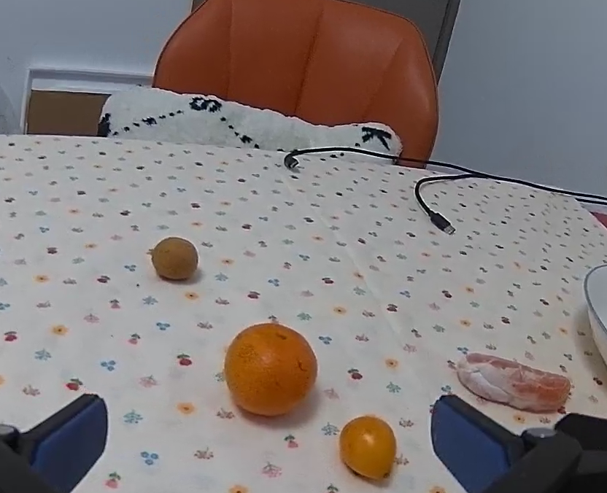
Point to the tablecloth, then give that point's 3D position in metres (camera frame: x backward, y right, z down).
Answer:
[22, 252], at (-0.305, -0.173, 0.002)

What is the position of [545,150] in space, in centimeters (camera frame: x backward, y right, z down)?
(-134.6, 65.1, -26.2)

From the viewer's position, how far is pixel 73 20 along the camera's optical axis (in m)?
1.457

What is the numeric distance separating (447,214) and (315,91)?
498 mm

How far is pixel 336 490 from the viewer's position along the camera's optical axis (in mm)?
210

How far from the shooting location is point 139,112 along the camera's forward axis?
79.5cm

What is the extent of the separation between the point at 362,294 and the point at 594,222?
1.375ft

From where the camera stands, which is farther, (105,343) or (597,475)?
(105,343)

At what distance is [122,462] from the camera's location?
7.76 inches

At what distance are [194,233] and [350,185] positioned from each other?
19.7cm

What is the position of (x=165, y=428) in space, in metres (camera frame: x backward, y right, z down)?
(-0.219, -0.059, 0.078)

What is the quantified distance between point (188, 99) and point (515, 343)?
0.649m

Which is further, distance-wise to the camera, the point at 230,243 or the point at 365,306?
the point at 230,243

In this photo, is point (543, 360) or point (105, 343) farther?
point (543, 360)

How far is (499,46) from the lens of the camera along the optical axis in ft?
5.033

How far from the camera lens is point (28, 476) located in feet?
0.243

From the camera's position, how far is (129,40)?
154.5 cm

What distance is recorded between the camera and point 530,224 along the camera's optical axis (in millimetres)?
537
